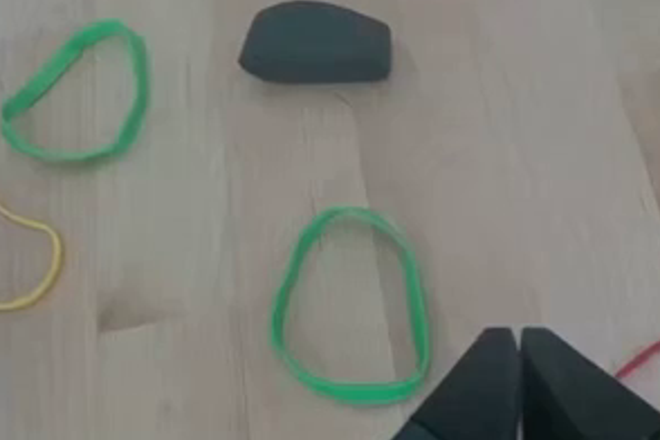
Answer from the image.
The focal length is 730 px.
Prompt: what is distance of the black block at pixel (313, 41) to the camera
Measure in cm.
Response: From where the picture was taken, the black block at pixel (313, 41) is about 25.1 cm away.

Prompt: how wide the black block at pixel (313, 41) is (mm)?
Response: The width across the black block at pixel (313, 41) works out to 28 mm.

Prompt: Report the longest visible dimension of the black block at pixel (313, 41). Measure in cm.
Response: Measured end to end, the black block at pixel (313, 41) is approximately 5.1 cm.

